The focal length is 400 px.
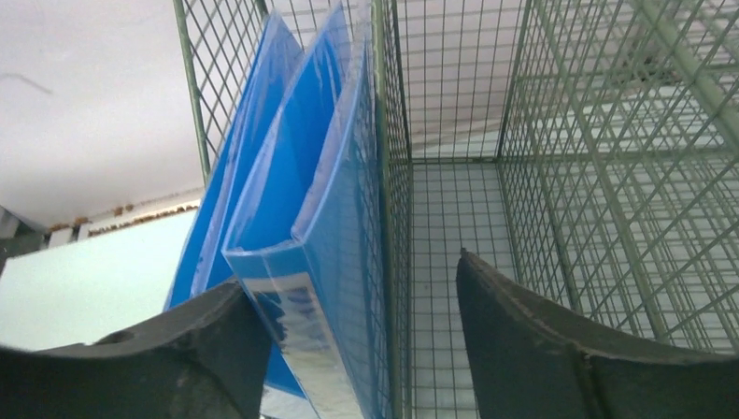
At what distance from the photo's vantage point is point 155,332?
3.04 inches

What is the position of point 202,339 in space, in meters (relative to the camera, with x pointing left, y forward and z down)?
(0.033, 0.079, 0.026)

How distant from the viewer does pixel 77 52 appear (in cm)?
33.5

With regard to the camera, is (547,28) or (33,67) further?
(33,67)

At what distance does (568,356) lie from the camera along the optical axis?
2.59 inches

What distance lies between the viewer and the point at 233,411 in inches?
3.76

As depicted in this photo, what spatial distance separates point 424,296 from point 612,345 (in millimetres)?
236

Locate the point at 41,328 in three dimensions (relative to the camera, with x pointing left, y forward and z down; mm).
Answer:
(269, 328, 98)

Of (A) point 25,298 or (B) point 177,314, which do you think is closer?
(B) point 177,314

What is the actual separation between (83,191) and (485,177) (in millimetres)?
422

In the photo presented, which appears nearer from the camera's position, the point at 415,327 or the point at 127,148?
the point at 415,327

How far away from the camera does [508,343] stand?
0.093 meters

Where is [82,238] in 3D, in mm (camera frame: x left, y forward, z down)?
(291, 408, 29)

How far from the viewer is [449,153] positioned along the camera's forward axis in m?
0.385

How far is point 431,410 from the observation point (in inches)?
9.84

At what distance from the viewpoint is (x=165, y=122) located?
39.9cm

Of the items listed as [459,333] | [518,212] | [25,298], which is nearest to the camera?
[459,333]

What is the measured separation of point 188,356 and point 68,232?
0.441m

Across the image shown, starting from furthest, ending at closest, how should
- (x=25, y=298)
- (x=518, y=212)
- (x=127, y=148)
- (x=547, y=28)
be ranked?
(x=127, y=148), (x=25, y=298), (x=518, y=212), (x=547, y=28)

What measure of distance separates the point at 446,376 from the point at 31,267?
381mm

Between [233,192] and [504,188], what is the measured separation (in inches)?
9.90

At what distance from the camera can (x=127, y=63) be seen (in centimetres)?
35.0
